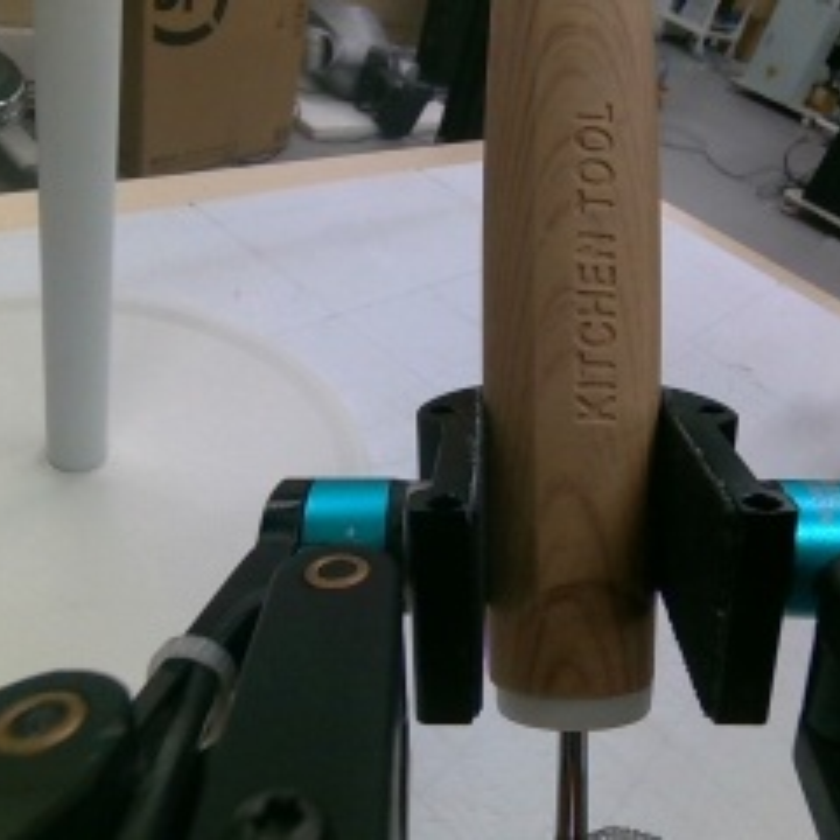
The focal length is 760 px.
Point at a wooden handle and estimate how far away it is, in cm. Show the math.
Position in the image: (572, 288)
Edge pixels: (484, 365), (659, 365)
Size in pixels = 659 - 484 = 175 px
Physical size ~ 2.0 cm
Depth = focal length * physical size / size in pixels = 760 * 2.0 / 175 = 8.7 cm
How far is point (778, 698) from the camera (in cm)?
29.5
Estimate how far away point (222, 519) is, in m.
0.268
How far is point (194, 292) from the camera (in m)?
0.386
